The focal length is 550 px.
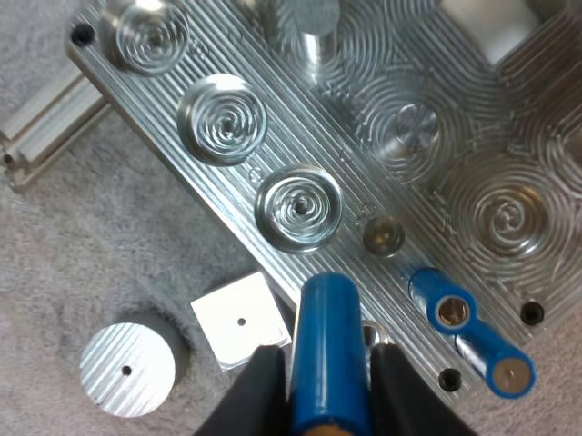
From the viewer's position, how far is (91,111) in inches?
11.45

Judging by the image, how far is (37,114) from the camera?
28.5 cm

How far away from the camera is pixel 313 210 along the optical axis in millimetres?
250

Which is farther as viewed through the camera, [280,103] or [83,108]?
[83,108]

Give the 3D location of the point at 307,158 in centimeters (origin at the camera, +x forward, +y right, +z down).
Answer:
(24.6, 0.4, -3.1)

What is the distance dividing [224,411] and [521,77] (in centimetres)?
21.1

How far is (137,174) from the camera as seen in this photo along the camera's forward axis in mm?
308

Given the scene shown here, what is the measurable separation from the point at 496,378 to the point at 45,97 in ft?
0.814

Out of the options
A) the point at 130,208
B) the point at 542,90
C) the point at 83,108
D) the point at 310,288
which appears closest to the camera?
the point at 310,288

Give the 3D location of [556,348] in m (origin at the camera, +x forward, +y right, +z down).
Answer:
(0.304, 0.141, 0.066)

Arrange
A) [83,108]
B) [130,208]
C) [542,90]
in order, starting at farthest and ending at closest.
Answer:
[130,208] > [83,108] > [542,90]

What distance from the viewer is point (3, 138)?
290 mm

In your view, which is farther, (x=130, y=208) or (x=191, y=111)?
(x=130, y=208)

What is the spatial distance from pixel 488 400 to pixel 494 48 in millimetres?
186

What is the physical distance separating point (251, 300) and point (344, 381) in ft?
0.588

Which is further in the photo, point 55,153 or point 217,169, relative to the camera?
point 55,153

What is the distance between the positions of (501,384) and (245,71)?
165 mm

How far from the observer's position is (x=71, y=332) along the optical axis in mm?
314

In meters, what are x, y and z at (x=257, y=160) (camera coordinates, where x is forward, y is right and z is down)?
(0.247, -0.018, -0.030)

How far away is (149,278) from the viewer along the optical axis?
0.310m

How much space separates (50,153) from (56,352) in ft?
0.366

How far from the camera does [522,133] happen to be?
0.242 metres

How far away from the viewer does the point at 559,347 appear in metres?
0.304
